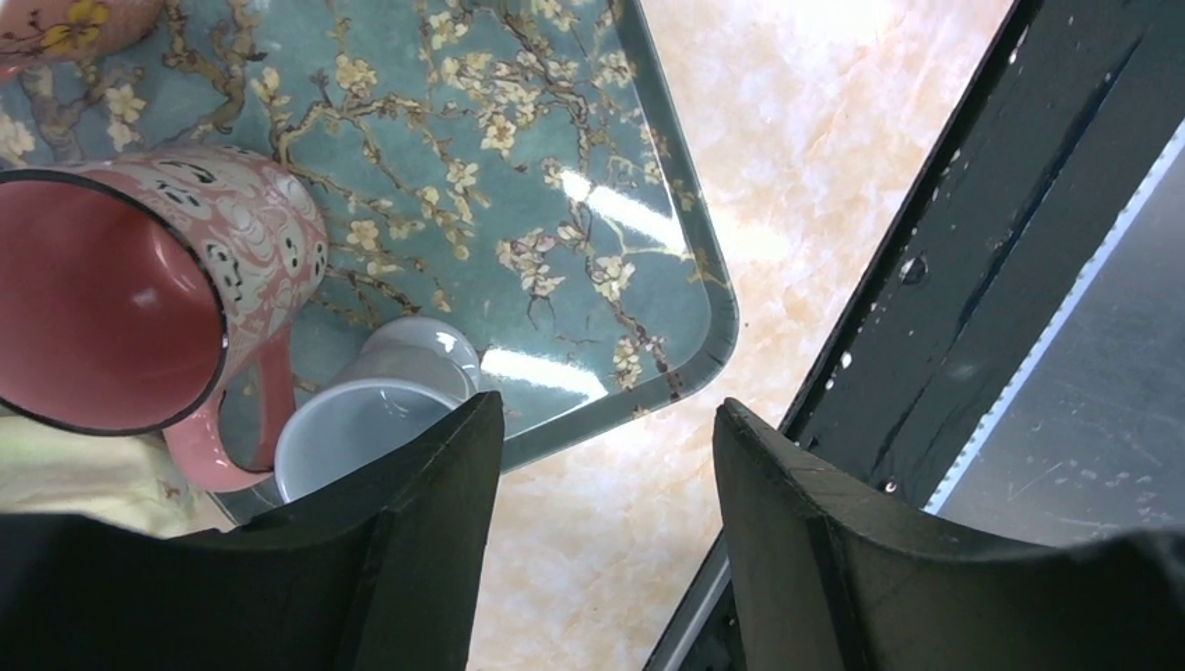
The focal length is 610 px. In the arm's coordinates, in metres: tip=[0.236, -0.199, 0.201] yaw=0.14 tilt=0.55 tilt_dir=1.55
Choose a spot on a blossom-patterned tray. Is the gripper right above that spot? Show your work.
Blossom-patterned tray: pixel (467, 118)
Going straight down, the gripper lands at: (570, 262)
Error right in the image ~ -0.048 m
Error up in the image ~ 0.073 m
Image right, in the arm's axes = (cos(yaw), sin(yaw)) = (cos(0.14), sin(0.14)) = (0.990, 0.140)
Image up, in the arm's axes = (-sin(yaw), cos(yaw)) = (-0.140, 0.990)
Move = error right * image right + error up * image up = -0.048 * (0.990, 0.140) + 0.073 * (-0.140, 0.990) = (-0.058, 0.066) m
New position = tip + move = (0.236, -0.199) + (-0.058, 0.066) = (0.178, -0.133) m
Length of the move = sqrt((-0.058)**2 + 0.066**2) = 0.088 m
Lined up (within 0.02 m)? 0.088 >= 0.02, so no
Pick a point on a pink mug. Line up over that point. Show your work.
Pink mug: pixel (158, 217)
Going straight down, the gripper lands at: (570, 262)
Error right in the image ~ -0.127 m
Error up in the image ~ 0.043 m
Image right, in the arm's axes = (cos(yaw), sin(yaw)) = (cos(0.14), sin(0.14)) = (0.990, 0.140)
Image up, in the arm's axes = (-sin(yaw), cos(yaw)) = (-0.140, 0.990)
Move = error right * image right + error up * image up = -0.127 * (0.990, 0.140) + 0.043 * (-0.140, 0.990) = (-0.132, 0.025) m
New position = tip + move = (0.236, -0.199) + (-0.132, 0.025) = (0.104, -0.174) m
Length of the move = sqrt((-0.132)**2 + 0.025**2) = 0.134 m
Lined up before moving (within 0.02 m)? 0.134 >= 0.02, so no
